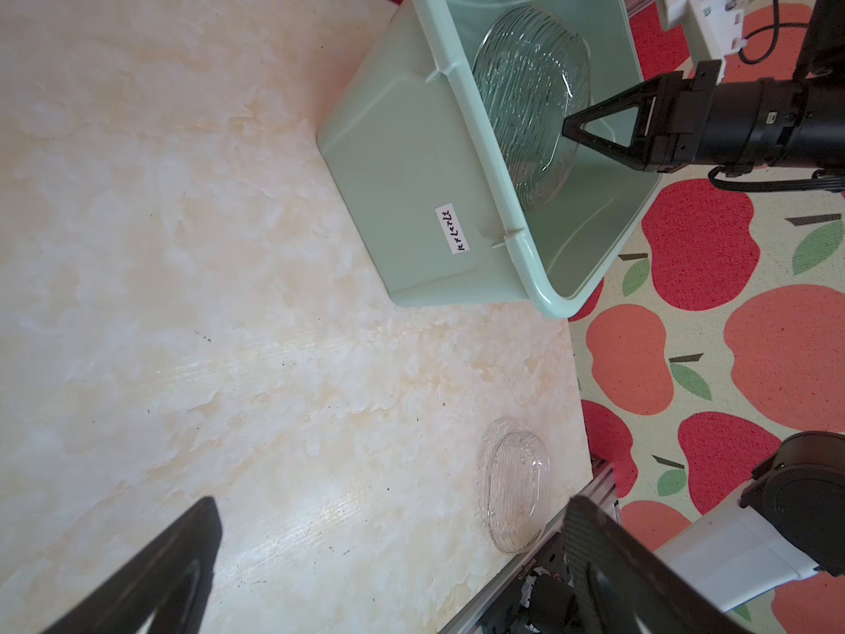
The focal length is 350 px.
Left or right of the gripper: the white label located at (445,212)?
Right
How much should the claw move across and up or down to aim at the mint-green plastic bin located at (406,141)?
14 millimeters to the right, then 74 millimeters up
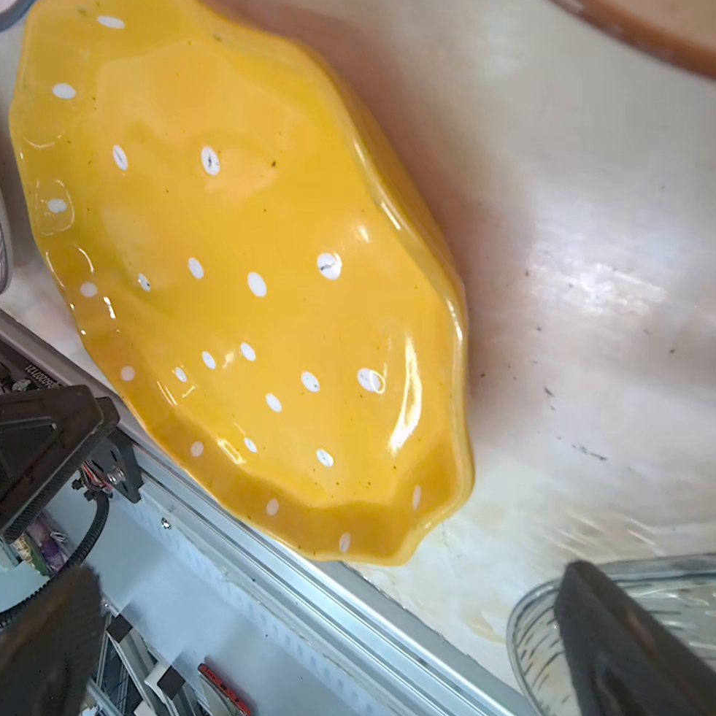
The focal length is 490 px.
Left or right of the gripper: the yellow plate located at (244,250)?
Left
